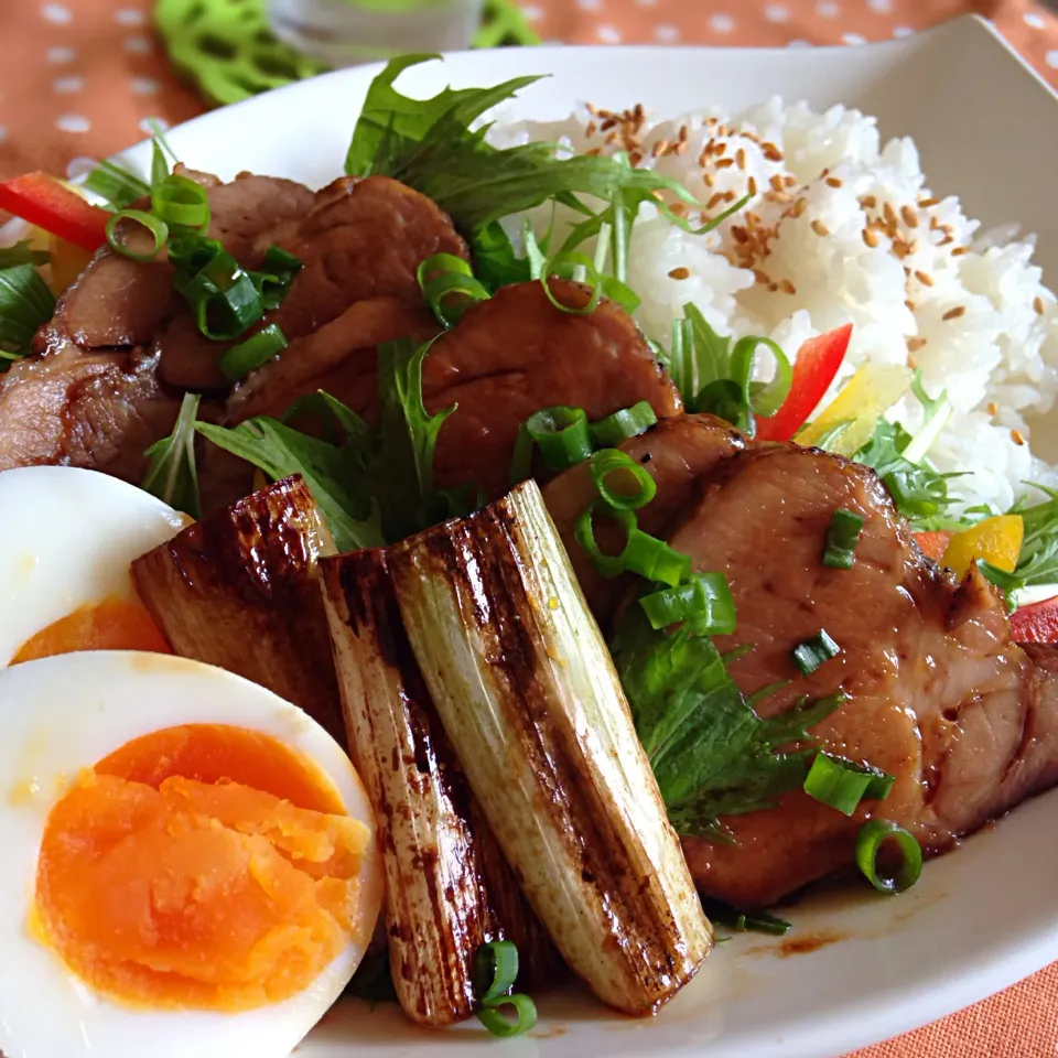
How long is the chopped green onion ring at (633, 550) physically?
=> About 14 mm.
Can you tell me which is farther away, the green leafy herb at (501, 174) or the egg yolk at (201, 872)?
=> The green leafy herb.
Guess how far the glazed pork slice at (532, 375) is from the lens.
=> About 205 mm.
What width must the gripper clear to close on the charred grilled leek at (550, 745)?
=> About 18 mm.
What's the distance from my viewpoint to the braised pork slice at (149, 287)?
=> About 229 mm.
